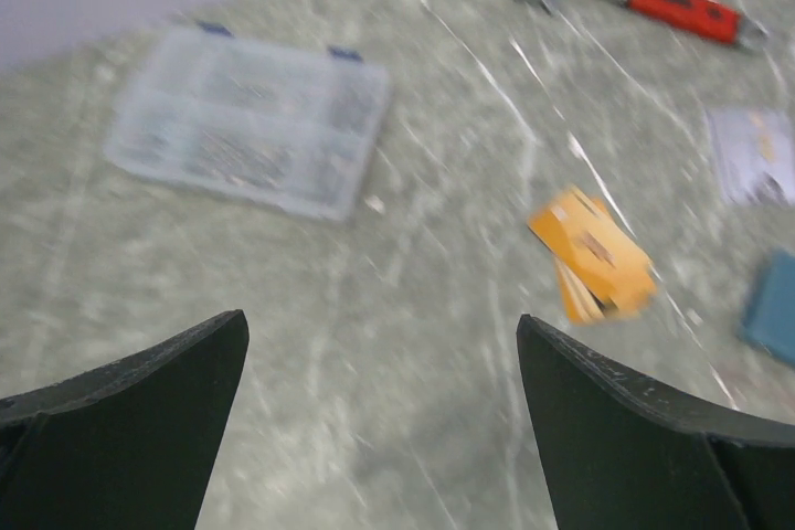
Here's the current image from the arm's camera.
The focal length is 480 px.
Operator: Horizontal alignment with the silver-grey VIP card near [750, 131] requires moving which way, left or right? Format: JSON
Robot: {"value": "right"}
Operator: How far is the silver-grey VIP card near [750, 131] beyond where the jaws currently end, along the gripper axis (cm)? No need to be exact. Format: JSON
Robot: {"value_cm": 27}
